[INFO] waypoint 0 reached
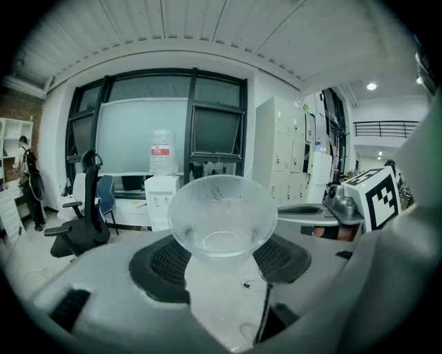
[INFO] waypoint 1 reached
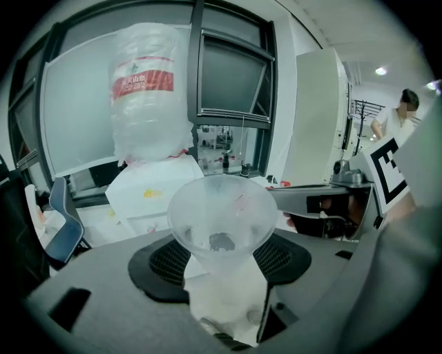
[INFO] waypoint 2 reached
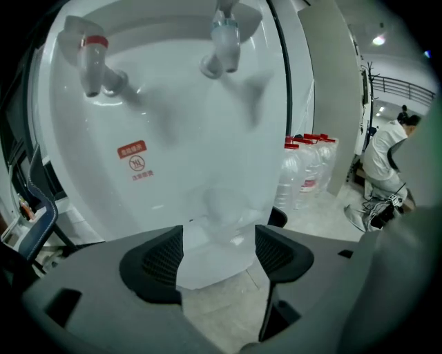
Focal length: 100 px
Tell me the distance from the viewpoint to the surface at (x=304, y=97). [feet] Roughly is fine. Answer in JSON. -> {"value_ft": 2}
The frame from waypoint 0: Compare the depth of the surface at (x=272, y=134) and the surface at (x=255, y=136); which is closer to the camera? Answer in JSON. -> {"value": "surface at (x=272, y=134)"}
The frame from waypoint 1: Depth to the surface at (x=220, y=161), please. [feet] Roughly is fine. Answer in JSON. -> {"value_ft": 5}
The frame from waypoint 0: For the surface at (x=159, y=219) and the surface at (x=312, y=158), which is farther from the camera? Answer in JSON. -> {"value": "surface at (x=312, y=158)"}
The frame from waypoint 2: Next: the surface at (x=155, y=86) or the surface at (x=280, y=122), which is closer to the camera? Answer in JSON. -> {"value": "surface at (x=155, y=86)"}
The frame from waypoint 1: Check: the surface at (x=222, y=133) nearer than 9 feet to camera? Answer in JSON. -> {"value": true}
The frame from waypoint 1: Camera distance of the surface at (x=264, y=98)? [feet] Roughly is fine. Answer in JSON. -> {"value_ft": 3}
